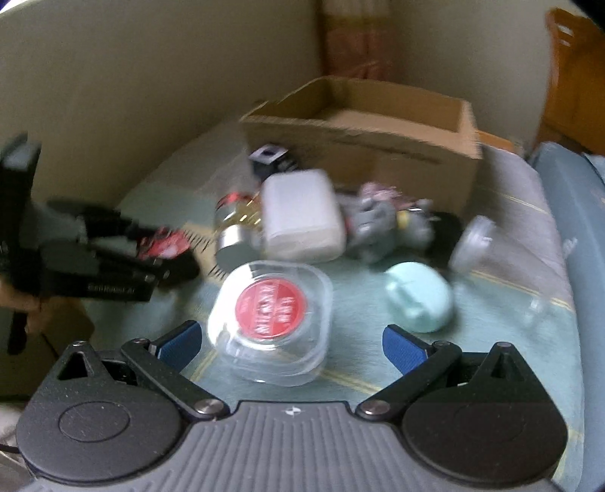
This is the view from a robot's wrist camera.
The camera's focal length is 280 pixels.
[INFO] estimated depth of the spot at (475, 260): 18.3 cm
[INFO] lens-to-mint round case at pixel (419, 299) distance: 18.0 cm
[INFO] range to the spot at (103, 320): 21.3 cm
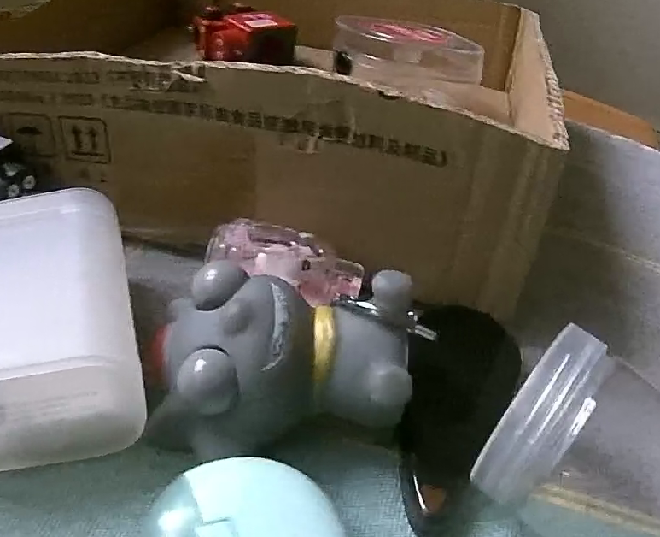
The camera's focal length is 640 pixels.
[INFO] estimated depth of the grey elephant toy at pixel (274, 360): 15.6 cm
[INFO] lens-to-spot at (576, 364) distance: 14.9 cm
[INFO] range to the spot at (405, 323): 17.0 cm
